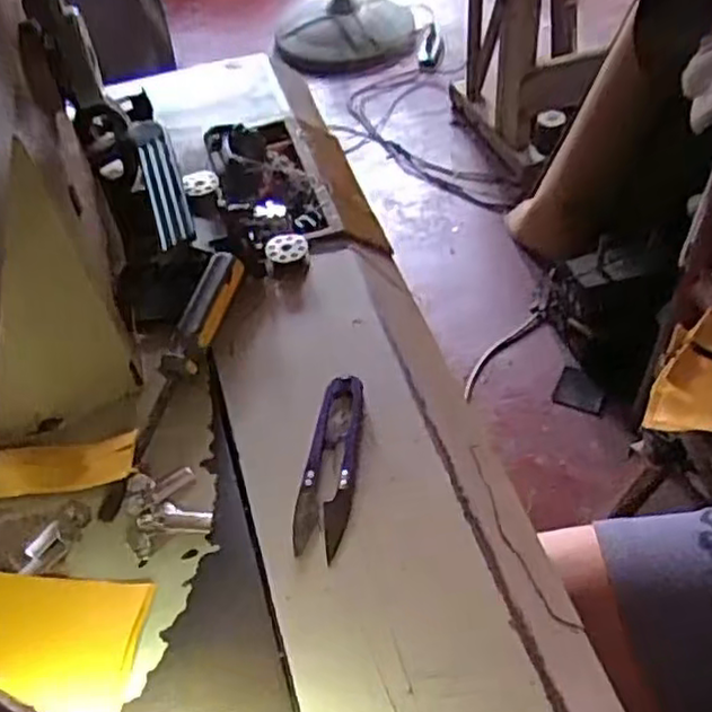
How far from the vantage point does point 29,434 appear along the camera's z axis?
1.233 ft

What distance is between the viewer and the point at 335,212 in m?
0.49

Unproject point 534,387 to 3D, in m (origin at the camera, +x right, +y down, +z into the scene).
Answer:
(0.331, 0.064, 1.412)

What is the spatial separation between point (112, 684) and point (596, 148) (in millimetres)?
1457

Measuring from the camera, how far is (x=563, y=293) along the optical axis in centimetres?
141.8

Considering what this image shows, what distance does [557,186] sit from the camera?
5.235 feet

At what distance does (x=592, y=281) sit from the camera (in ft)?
4.55

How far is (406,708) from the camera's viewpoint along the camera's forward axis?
0.26 metres

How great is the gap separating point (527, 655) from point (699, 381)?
54.8cm

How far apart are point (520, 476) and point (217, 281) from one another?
94.2cm

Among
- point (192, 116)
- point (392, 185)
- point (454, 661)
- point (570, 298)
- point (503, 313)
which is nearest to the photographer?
point (454, 661)

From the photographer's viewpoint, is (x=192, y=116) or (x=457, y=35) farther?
(x=457, y=35)

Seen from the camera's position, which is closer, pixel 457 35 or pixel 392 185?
pixel 392 185

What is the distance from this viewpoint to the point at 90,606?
301 mm

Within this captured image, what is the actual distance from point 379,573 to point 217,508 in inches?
3.27

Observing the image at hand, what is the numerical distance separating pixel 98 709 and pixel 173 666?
32 millimetres

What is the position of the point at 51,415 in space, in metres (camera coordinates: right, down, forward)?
(-0.155, 0.031, 0.375)

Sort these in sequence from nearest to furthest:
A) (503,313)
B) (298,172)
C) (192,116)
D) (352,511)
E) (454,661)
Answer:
1. (454,661)
2. (352,511)
3. (298,172)
4. (192,116)
5. (503,313)

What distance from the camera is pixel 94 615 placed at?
298 millimetres

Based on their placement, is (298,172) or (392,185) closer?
(298,172)

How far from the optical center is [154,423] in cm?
37.2

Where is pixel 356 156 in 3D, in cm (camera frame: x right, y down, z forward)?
(-0.4, -50.5, 204.9)

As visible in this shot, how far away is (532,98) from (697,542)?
1.60 m
